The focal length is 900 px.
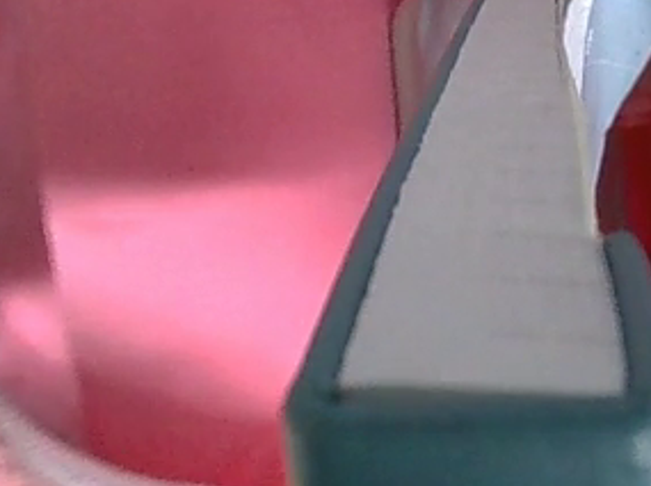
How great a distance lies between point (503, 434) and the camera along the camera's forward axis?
0.139 feet

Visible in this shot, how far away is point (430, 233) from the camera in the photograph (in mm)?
59

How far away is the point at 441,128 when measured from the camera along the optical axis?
0.074 m

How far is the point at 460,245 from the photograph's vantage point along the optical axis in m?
0.057

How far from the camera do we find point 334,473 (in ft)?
0.145
